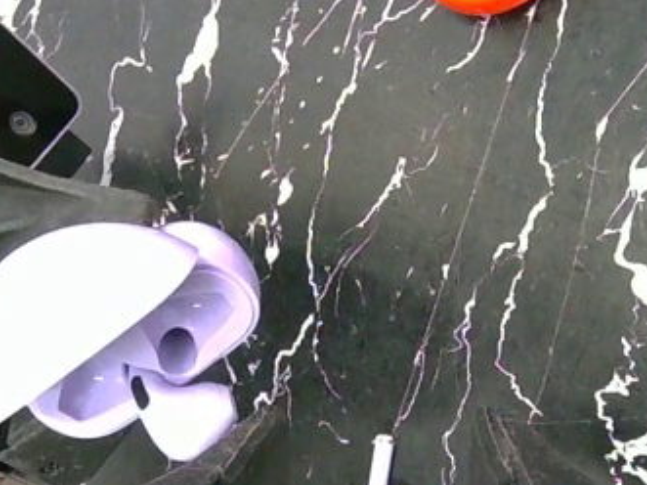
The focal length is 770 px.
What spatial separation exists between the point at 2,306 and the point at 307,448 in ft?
0.511

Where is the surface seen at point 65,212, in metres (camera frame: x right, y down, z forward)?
(-0.054, -0.006, 0.170)

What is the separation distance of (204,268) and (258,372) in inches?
5.70

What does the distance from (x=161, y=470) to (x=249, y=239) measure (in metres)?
0.099

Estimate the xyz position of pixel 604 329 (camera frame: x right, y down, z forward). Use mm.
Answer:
(81, 25, 212)

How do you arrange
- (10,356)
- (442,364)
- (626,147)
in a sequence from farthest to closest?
1. (442,364)
2. (626,147)
3. (10,356)

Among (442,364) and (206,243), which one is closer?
(206,243)

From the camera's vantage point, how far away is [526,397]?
0.730 feet

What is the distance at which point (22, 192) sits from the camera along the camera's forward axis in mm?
186

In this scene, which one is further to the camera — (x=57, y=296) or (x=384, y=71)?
(x=384, y=71)

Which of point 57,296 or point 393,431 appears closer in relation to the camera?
point 57,296

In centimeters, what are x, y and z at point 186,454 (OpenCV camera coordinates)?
(-2.5, 4.0, 14.4)

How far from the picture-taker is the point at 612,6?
0.722 ft

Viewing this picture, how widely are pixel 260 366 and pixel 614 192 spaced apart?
0.138 metres

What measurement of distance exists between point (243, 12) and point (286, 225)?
0.268 ft

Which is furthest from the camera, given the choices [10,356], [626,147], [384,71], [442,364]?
[384,71]

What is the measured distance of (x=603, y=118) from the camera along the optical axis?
0.218 meters

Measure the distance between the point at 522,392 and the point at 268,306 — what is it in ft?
0.327

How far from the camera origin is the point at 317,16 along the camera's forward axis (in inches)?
10.98

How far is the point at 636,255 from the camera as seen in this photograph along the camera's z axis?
0.685 ft

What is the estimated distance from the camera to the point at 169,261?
0.130 m

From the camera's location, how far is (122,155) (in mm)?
329

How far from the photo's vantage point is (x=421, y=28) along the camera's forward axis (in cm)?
25.5
